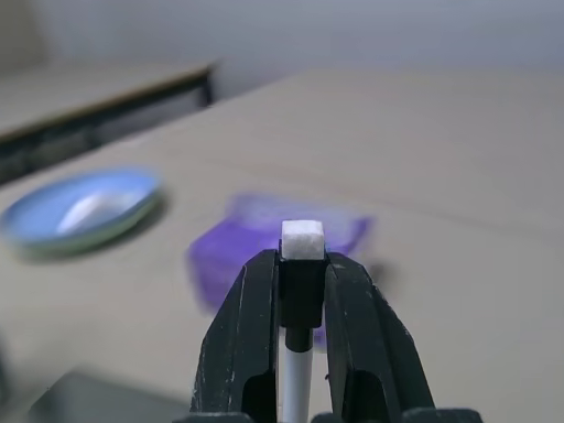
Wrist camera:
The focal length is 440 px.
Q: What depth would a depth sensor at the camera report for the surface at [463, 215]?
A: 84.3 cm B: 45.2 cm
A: B
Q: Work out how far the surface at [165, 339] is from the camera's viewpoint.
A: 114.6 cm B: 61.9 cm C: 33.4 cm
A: C
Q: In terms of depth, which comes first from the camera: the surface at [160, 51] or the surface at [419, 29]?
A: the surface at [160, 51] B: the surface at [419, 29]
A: B
